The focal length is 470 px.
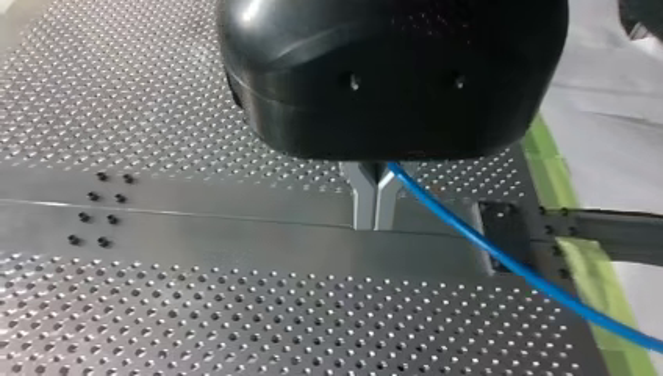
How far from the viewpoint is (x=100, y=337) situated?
1.440ft

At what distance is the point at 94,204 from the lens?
53.0 cm

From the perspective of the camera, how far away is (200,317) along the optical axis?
0.459 meters

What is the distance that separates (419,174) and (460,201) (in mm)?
62

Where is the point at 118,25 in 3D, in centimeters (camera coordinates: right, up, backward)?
(-34.6, 27.9, -75.4)

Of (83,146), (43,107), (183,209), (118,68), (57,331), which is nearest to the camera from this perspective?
(57,331)

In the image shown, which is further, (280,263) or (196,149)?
(196,149)

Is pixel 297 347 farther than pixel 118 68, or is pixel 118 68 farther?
pixel 118 68

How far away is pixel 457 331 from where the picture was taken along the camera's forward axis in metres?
0.480

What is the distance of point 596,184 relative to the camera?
2.071 feet

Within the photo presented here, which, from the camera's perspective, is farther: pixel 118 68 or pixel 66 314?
pixel 118 68

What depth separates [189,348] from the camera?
44.0 centimetres

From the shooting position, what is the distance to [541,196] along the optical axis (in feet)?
1.987

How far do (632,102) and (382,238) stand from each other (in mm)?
522

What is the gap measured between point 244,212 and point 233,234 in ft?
0.108

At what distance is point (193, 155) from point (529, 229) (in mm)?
418

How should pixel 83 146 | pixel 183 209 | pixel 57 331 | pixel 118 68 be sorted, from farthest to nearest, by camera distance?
pixel 118 68 > pixel 83 146 > pixel 183 209 > pixel 57 331

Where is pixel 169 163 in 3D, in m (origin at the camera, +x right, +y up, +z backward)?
(-0.204, 0.048, -0.580)

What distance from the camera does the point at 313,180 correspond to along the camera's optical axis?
58.6cm

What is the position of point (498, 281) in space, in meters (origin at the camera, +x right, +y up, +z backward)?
(0.175, -0.085, -0.517)

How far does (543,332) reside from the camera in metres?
0.483

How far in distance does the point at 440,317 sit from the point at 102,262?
13.71 inches

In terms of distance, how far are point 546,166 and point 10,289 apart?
63.7cm
